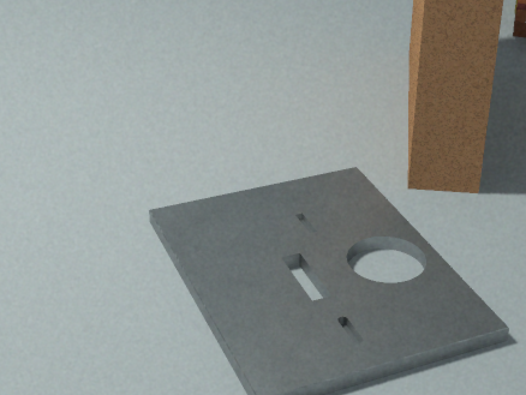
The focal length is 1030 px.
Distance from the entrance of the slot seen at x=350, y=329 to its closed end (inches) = 0.2
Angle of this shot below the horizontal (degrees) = 32
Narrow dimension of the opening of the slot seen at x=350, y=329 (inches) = 0.2
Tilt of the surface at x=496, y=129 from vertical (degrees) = 90
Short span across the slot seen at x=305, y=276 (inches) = 0.4
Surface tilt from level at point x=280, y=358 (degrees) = 0
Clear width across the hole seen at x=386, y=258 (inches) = 1.6
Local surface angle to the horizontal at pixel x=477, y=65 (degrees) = 90
